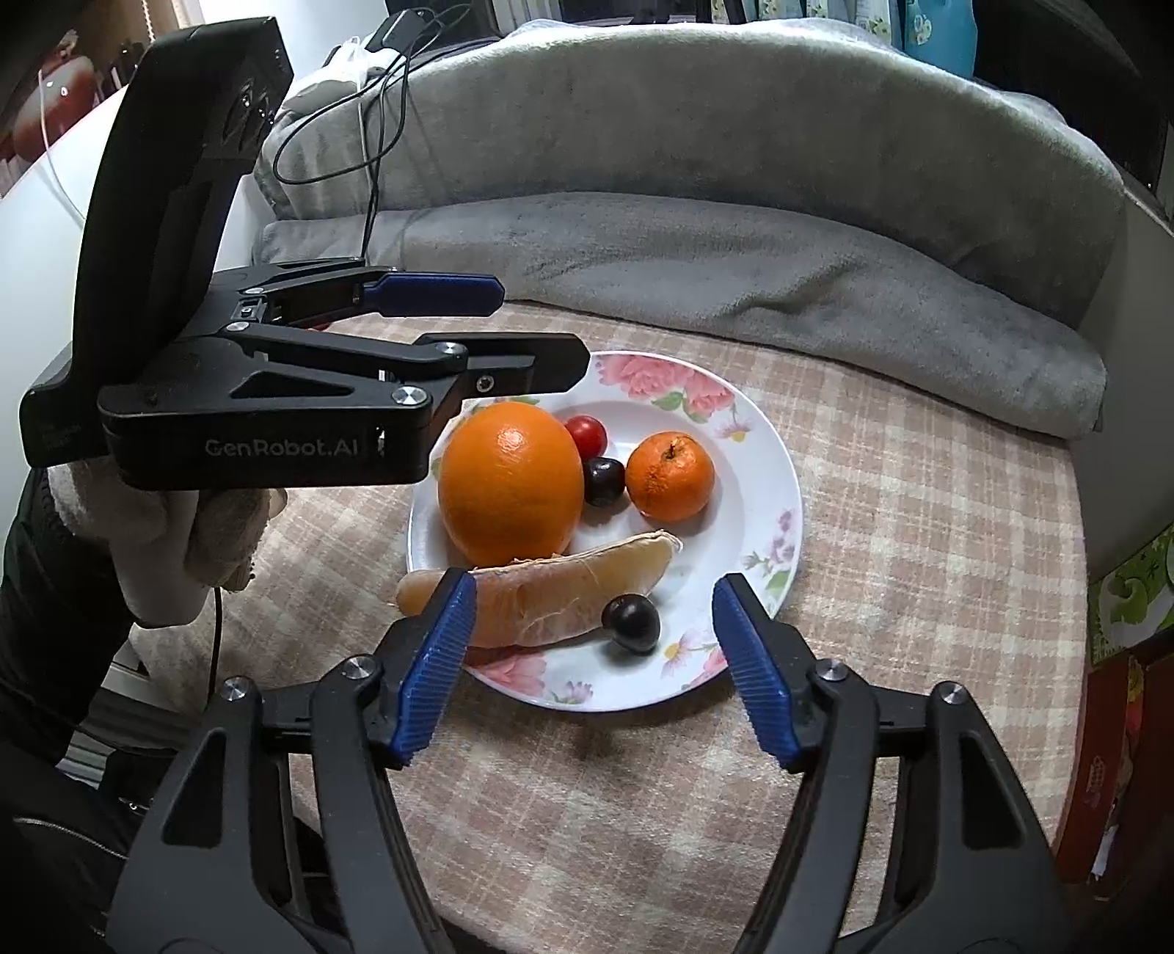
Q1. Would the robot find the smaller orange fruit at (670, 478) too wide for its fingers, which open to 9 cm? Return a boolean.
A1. False

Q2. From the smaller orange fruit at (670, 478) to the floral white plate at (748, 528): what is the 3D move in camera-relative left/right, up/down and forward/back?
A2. 3.5 cm to the right / 2.2 cm down / 0.2 cm back.

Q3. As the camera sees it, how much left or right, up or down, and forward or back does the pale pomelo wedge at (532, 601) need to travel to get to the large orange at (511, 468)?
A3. 0.7 cm to the left / 5.0 cm up / 0.3 cm forward.

